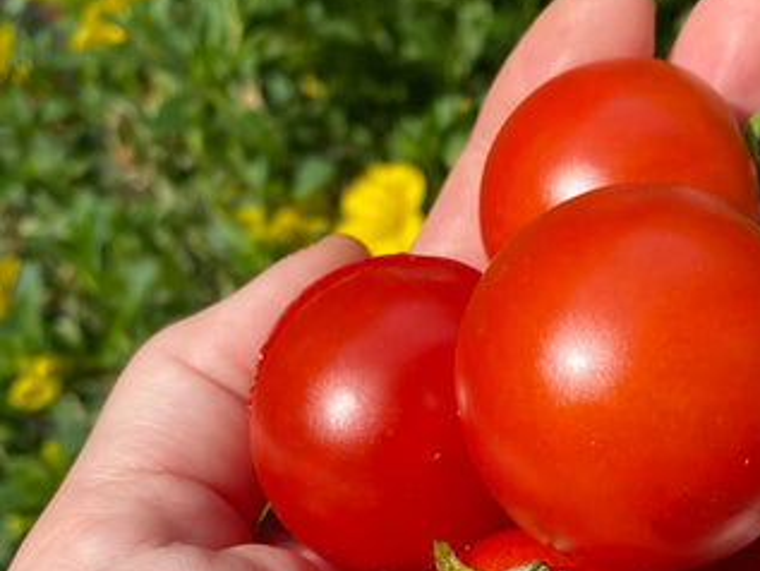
The distance of the cluster of tomatoes seen at (567,449) from the ripe red tomato seen at (643,377) is about 0.4 inches.
Relative to the camera, the cluster of tomatoes sits at a depth of 7.8 inches.
